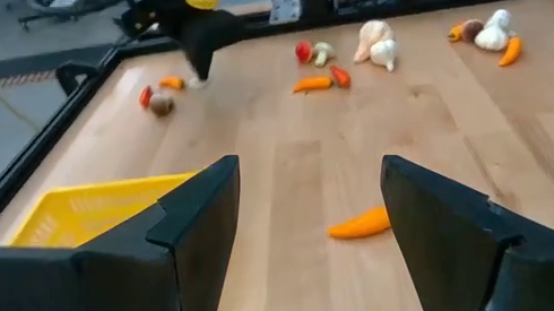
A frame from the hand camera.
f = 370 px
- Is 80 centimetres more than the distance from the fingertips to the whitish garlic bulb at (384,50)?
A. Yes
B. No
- A. Yes
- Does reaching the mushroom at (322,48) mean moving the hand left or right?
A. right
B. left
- A. right
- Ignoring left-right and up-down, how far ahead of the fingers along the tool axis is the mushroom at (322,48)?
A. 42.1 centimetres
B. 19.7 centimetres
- A. 42.1 centimetres
